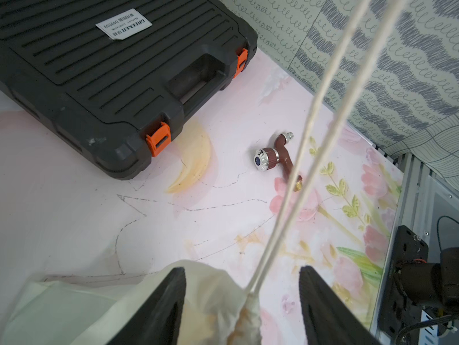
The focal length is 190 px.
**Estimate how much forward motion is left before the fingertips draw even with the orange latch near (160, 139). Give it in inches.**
Close to 8.0 in.

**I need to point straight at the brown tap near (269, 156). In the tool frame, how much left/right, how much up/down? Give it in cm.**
To line the gripper up with the brown tap near (269, 156) in its own frame, it should move 4.9 cm right and 4.8 cm down.

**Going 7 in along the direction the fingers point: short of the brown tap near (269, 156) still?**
yes

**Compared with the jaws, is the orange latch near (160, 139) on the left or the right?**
left

